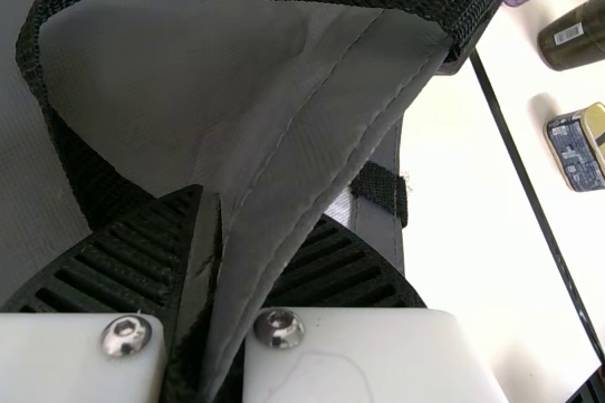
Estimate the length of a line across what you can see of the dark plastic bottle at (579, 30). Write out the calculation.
Real size: about 6.5 cm
Edges: (574, 9), (589, 62)
Size in the image = sqrt((589 - 574)^2 + (62 - 9)^2) = 55 px
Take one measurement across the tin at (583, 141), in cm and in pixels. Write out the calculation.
Real size: about 9.0 cm
Edges: (573, 112), (600, 189)
Size in the image = sqrt((600 - 573)^2 + (189 - 112)^2) = 82 px
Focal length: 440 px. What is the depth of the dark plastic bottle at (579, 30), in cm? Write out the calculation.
Distance = focal length * real size / size in the image = 440 * 6.5 / 55 = 52.0 cm
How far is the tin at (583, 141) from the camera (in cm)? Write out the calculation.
Distance = focal length * real size / size in the image = 440 * 9.0 / 82 = 48.3 cm
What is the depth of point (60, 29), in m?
0.207
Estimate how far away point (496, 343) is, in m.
0.399
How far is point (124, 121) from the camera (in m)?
0.203
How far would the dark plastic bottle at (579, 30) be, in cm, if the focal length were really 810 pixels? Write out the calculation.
Distance = focal length * real size / size in the image = 810 * 6.5 / 55 = 95.7 cm
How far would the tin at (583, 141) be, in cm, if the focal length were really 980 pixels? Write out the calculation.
Distance = focal length * real size / size in the image = 980 * 9.0 / 82 = 107.6 cm
